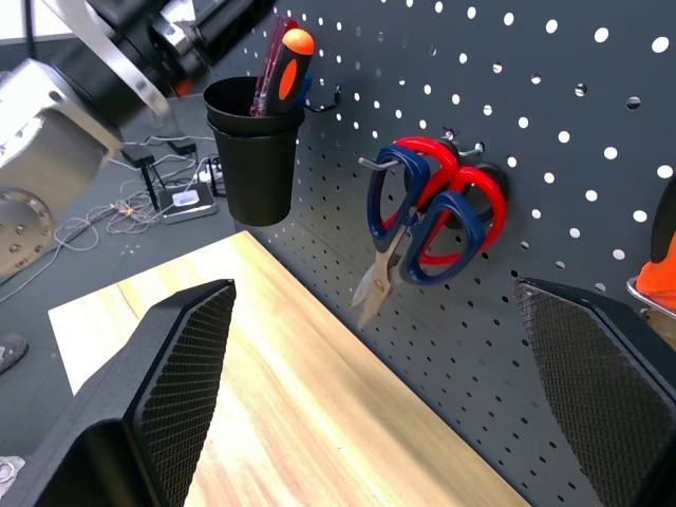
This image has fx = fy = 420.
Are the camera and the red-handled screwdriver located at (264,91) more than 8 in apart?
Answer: Yes
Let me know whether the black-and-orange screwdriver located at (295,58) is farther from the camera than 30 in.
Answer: No
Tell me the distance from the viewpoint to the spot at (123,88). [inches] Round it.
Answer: Measured from the camera, the spot at (123,88) is 9 in away.
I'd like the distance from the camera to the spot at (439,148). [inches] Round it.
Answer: Along the camera's viewing axis, the spot at (439,148) is 10 in out.
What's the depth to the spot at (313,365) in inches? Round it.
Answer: From the lens, the spot at (313,365) is about 18 in away.
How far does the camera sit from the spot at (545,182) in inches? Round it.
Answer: The distance from the camera to the spot at (545,182) comes out to 9 in.
